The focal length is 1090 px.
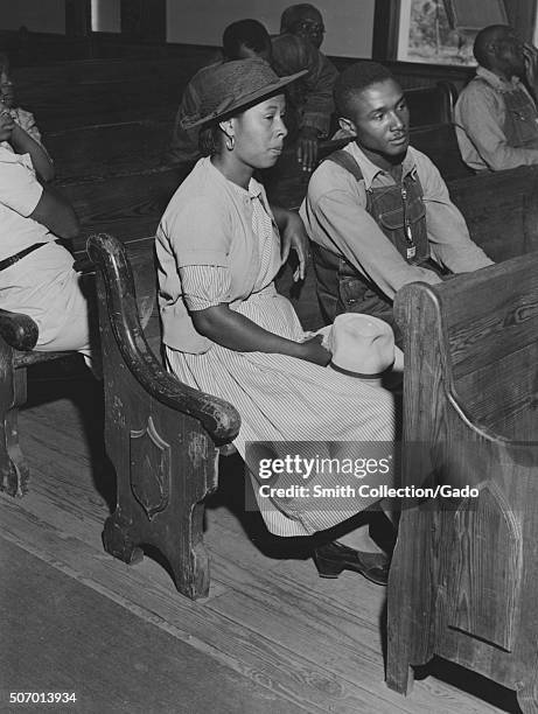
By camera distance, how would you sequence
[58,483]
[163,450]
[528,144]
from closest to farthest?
[163,450]
[58,483]
[528,144]

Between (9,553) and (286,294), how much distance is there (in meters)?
1.19

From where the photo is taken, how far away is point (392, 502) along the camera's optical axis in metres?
2.84

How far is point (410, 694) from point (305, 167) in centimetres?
263

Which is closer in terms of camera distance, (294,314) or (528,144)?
(294,314)

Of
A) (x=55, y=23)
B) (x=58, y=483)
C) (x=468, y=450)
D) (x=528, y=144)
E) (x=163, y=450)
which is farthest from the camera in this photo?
(x=55, y=23)

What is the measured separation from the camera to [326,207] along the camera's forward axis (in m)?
3.23

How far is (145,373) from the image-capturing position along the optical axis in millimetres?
2908

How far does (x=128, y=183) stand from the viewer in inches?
162

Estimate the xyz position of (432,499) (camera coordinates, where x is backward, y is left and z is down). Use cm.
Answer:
(-237, -36, 31)

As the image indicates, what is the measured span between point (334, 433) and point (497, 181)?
1697mm

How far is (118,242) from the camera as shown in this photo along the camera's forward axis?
292cm

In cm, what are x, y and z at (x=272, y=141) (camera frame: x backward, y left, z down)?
(-296, -1, -58)

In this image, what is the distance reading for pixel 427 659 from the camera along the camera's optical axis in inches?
96.6

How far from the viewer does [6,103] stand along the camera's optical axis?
3537 millimetres

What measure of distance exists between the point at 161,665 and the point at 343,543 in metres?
0.69

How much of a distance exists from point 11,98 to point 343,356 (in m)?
1.50

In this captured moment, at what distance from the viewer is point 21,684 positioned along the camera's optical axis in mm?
2535

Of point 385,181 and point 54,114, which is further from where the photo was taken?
point 54,114

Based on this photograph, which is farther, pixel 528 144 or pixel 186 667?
pixel 528 144

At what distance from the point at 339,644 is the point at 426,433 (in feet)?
2.35

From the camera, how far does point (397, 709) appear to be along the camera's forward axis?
2492 mm

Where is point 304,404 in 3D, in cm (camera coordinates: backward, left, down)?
(-285, -9, 12)
